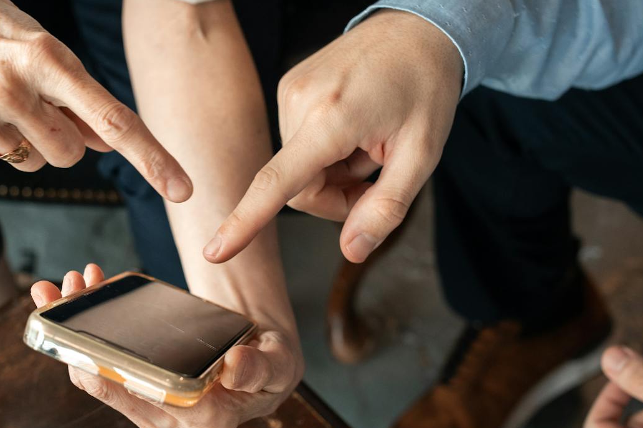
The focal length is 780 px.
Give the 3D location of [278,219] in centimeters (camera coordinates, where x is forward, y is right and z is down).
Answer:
(121, -7, 1)

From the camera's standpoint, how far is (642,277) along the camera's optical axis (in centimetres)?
138

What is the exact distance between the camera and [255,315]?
26.4 inches

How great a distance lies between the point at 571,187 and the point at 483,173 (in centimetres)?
12

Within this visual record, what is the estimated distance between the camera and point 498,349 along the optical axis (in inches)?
44.3

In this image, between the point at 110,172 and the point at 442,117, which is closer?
the point at 442,117

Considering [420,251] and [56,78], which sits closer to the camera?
[56,78]

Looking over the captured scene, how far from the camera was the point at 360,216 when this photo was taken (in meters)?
0.53

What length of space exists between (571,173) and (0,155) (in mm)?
603

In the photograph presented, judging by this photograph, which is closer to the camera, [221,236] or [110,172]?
[221,236]

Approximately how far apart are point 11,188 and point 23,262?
0.34 m

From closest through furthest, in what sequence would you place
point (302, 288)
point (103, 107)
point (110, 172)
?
point (103, 107), point (110, 172), point (302, 288)

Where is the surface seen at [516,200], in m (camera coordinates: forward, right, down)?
(0.93, 0.22, -0.01)

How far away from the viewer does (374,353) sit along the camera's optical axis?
4.14 feet

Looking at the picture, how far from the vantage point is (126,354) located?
45cm

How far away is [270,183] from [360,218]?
0.06m

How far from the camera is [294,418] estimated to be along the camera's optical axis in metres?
0.67

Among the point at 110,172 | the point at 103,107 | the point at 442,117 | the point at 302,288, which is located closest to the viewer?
the point at 103,107

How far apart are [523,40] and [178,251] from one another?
36 centimetres

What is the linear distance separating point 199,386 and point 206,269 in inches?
9.3

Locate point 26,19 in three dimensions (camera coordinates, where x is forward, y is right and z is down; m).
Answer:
(0.50, -0.20, -0.13)

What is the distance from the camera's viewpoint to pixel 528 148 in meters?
0.89

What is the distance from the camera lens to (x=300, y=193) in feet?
1.87
